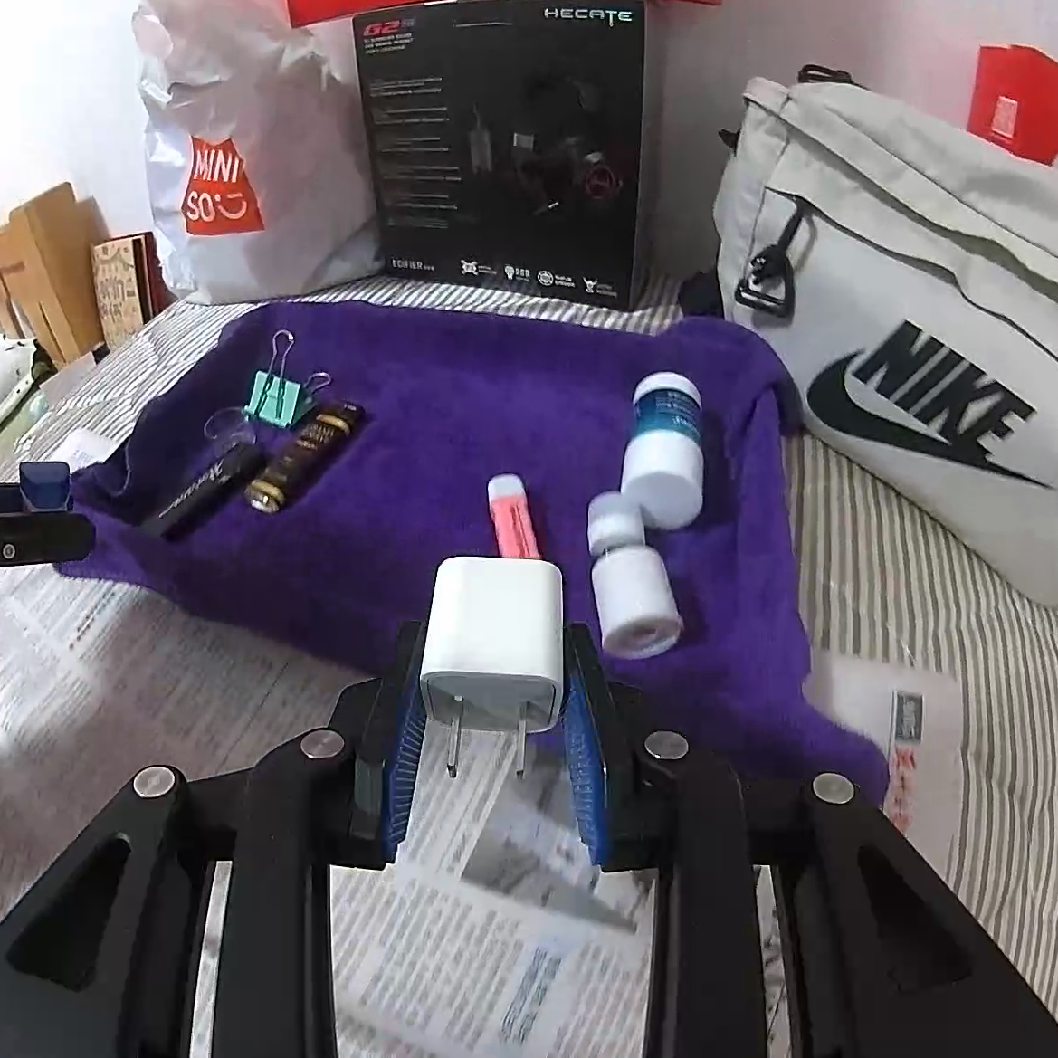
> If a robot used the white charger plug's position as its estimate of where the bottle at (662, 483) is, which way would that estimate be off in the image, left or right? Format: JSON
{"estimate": "left"}
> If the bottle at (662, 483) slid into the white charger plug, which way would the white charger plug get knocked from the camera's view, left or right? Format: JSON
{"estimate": "left"}
